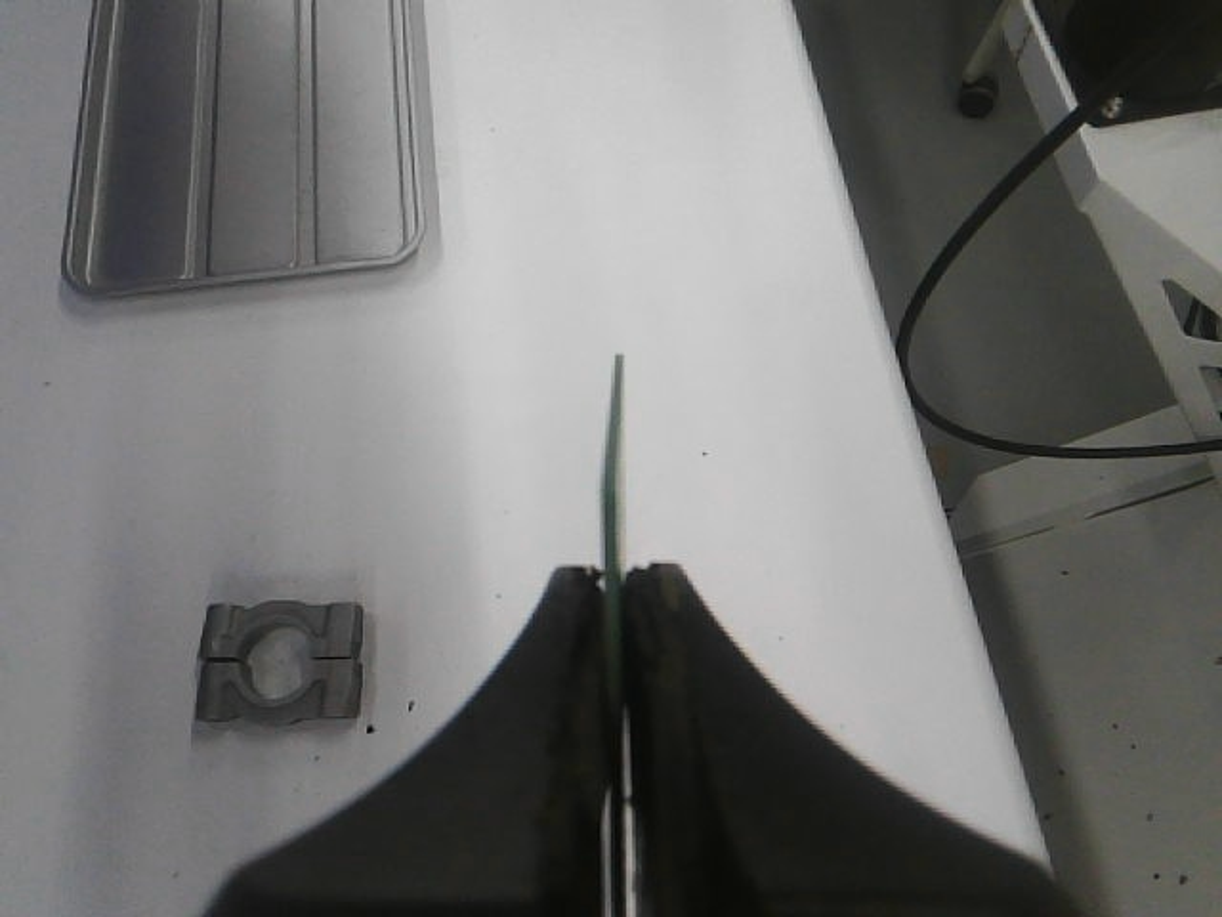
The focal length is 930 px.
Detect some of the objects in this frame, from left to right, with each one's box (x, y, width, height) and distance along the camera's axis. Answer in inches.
gray compartment tray: [63, 0, 361, 294]; 16.2 in
gray metal clamp block: [195, 600, 168, 126]; 12.2 in

